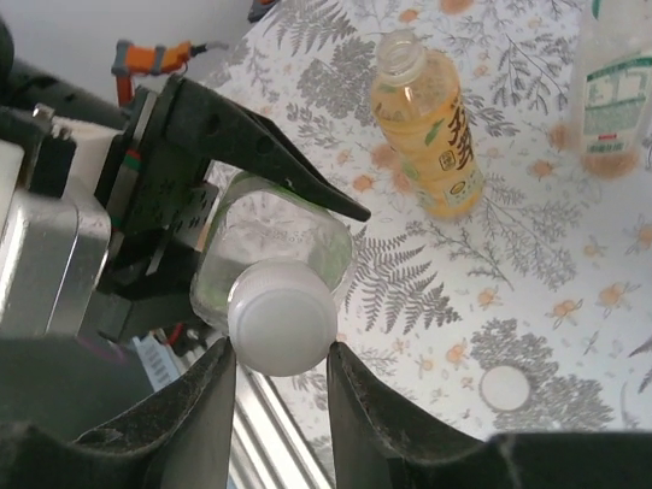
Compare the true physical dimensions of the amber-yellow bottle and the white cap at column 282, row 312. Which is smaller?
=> The white cap.
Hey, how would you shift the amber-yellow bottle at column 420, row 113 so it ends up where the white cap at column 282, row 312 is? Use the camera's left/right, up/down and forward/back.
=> 3.6 in left, 4.9 in down and 7.3 in back.
